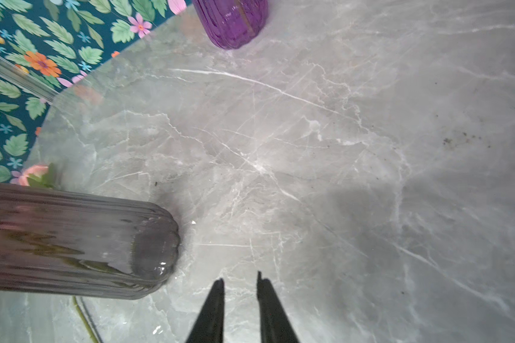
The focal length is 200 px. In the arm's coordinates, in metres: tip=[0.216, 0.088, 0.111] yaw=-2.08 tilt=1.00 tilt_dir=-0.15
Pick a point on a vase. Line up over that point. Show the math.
Vase: at (63, 243)
Where the gripper would land: (295, 283)
Offset right in the picture ≈ -0.162 m
Offset up in the picture ≈ 0.028 m
Picture right, in the arm's axes = (cos(yaw), sin(yaw)) = (cos(-2.08), sin(-2.08)) = (-0.487, -0.873)
Picture up, in the arm's axes = (-sin(yaw), cos(yaw)) = (0.873, -0.487)
Move = offset right · picture right + offset up · picture up = -0.162 · (-0.487, -0.873) + 0.028 · (0.873, -0.487) = (0.103, 0.128) m
Target = tip + move = (0.216, 0.088) + (0.103, 0.128) = (0.319, 0.216) m
Length of the move = √(0.103² + 0.128²) = 0.164 m
Lined up already (within 0.02 m)? 0.164 ≥ 0.02, so no
